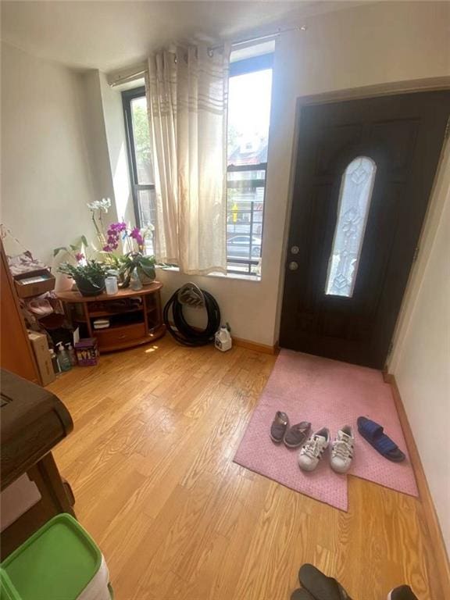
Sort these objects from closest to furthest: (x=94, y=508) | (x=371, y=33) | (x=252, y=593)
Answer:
(x=252, y=593), (x=94, y=508), (x=371, y=33)

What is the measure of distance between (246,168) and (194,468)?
7.17 ft

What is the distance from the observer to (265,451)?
1415 millimetres

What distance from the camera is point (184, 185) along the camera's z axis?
2.09 meters

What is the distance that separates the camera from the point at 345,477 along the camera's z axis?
1.29 metres

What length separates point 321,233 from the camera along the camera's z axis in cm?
195

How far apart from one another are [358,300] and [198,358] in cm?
146

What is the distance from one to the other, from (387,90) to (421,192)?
0.67 metres

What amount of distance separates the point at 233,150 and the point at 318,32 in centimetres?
86

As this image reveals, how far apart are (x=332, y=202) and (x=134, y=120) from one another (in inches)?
86.7

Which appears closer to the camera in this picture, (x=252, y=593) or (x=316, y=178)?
(x=252, y=593)

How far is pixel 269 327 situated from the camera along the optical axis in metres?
2.29

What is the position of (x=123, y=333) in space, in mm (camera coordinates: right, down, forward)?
(-981, 322, 2373)

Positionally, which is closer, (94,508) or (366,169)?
(94,508)

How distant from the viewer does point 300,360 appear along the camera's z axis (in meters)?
2.24

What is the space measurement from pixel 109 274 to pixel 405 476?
2.49 meters

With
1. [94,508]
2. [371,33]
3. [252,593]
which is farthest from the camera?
[371,33]

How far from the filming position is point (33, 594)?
515 millimetres

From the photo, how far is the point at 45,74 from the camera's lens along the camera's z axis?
6.82ft

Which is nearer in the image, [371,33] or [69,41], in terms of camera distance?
[371,33]

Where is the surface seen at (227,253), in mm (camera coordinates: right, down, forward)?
(26, -445, 2346)

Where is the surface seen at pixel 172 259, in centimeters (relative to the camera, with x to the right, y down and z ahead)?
(-52, -40, 242)

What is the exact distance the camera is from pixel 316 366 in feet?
7.08
